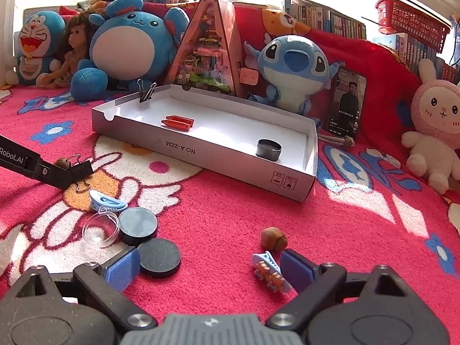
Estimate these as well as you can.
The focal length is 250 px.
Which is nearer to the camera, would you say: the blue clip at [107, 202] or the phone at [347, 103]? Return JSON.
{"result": "blue clip"}
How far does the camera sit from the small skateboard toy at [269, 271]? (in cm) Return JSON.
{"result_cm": 16.2}
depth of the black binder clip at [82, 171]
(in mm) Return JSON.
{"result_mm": 222}
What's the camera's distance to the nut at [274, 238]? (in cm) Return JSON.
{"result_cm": 18.9}
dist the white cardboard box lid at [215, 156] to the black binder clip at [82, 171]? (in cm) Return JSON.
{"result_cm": 14.2}
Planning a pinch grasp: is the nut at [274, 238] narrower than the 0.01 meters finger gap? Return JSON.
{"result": false}
